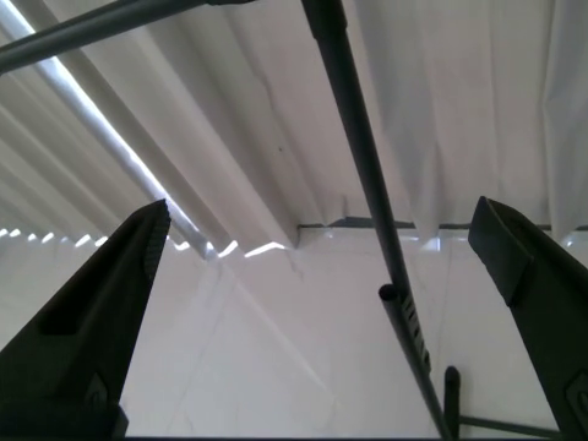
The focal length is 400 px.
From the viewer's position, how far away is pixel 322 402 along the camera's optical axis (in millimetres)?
1168

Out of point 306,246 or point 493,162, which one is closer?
point 493,162

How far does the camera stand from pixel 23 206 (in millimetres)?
2070

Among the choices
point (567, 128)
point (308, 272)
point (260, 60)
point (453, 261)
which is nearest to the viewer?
point (567, 128)

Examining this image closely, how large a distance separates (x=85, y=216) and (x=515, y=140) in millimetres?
1806

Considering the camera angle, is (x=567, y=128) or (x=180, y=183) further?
(x=180, y=183)

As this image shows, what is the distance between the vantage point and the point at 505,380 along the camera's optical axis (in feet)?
3.397

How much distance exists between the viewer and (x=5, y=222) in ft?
7.797

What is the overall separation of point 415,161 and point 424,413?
71.9 centimetres

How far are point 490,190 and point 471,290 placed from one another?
0.321 meters

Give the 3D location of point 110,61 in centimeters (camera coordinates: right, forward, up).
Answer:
(-51.5, 110.2, 44.7)

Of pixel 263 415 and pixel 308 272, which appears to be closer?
pixel 263 415

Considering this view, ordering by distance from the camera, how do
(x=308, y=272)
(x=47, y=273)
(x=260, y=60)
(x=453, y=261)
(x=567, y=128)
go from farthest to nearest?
(x=47, y=273) → (x=308, y=272) → (x=453, y=261) → (x=260, y=60) → (x=567, y=128)

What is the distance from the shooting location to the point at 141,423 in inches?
52.25

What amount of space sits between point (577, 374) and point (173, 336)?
1543 mm

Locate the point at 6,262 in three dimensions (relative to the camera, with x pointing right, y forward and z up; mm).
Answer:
(-1683, 2277, -248)

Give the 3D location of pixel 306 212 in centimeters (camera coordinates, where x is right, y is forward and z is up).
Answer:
(5.1, 158.3, 3.2)

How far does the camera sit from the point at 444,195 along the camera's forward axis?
131.7 cm

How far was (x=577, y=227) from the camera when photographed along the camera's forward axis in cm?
120.2

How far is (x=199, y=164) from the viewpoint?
4.497 feet

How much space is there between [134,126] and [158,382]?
900mm

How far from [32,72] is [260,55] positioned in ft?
2.392

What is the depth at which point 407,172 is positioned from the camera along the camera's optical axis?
1.243 meters
